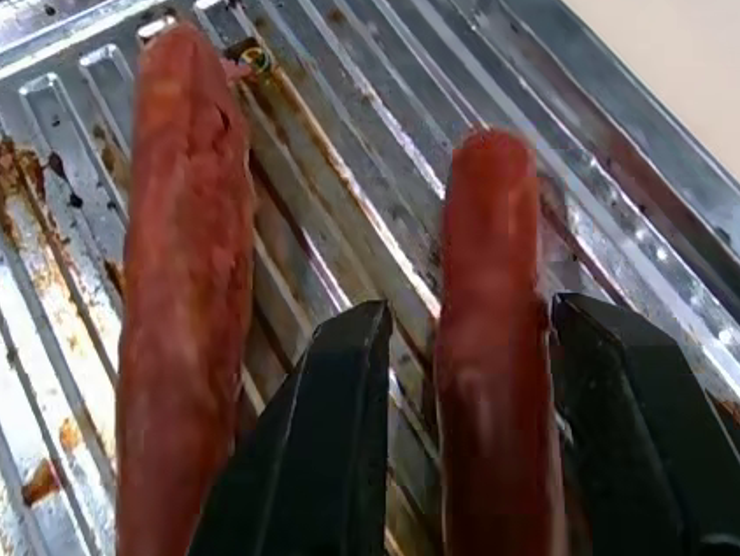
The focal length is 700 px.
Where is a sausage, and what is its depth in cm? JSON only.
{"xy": [190, 239], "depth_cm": 10.6}
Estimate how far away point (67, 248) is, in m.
0.129
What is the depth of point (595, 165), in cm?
12.4
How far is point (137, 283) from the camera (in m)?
0.103
